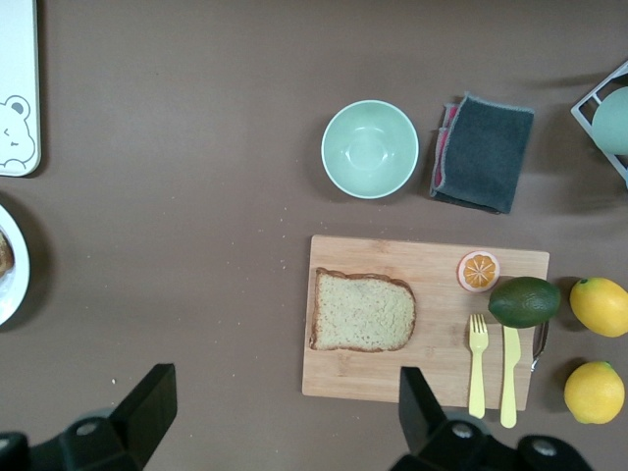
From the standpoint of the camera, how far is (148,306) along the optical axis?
1.830 ft

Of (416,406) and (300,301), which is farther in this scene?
(300,301)

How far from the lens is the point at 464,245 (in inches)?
20.49

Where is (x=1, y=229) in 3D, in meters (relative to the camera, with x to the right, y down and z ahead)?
(-0.441, -0.011, 0.526)

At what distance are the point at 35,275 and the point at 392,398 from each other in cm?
55.8

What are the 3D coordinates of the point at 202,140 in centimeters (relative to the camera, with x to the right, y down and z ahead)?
(-15.7, -13.3, 52.3)

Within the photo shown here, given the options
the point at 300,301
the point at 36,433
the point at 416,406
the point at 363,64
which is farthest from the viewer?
the point at 36,433

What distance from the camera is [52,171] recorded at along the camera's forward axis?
53.6cm

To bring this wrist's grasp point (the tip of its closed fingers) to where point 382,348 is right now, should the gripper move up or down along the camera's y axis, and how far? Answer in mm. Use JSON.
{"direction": "down", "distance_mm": 100}

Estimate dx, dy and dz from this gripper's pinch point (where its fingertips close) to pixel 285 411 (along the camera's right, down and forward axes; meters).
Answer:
(-0.037, 0.205, 0.408)

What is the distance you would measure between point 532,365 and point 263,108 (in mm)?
524

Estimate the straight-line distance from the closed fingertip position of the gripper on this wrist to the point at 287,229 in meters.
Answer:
0.38

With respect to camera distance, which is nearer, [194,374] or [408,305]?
[408,305]

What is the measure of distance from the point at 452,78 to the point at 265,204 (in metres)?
0.30

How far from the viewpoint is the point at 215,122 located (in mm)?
518

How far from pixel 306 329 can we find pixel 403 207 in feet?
0.72

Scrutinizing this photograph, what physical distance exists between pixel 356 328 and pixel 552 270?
287mm

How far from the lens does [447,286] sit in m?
0.53

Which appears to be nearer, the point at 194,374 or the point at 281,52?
the point at 281,52

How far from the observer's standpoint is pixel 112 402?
0.58 meters

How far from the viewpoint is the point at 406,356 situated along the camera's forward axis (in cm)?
54.4

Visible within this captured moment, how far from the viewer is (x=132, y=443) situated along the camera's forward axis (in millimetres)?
115

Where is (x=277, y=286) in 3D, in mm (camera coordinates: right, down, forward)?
(-56, 70, 546)

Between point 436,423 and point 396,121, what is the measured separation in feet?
1.36

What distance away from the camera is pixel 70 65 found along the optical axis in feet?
1.69

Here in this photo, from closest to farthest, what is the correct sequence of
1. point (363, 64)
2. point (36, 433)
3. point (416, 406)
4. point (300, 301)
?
point (416, 406) < point (363, 64) < point (300, 301) < point (36, 433)

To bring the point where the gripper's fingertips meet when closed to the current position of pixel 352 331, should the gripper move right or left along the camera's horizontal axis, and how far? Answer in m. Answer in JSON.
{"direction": "right", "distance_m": 0.062}
